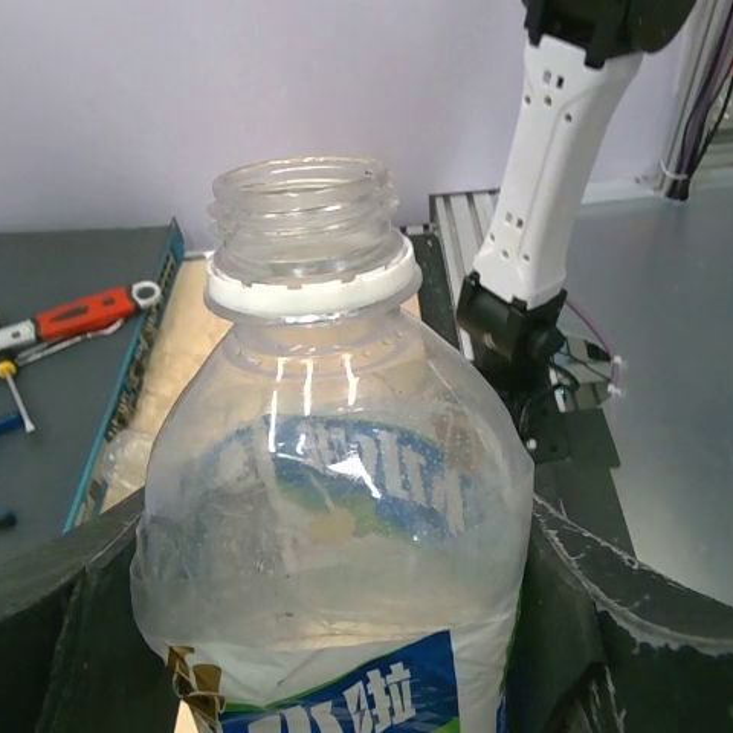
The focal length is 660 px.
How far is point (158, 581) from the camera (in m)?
0.10
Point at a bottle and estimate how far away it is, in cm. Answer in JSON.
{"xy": [338, 495], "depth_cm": 8.7}
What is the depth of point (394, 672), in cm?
9.0
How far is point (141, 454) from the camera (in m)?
0.61
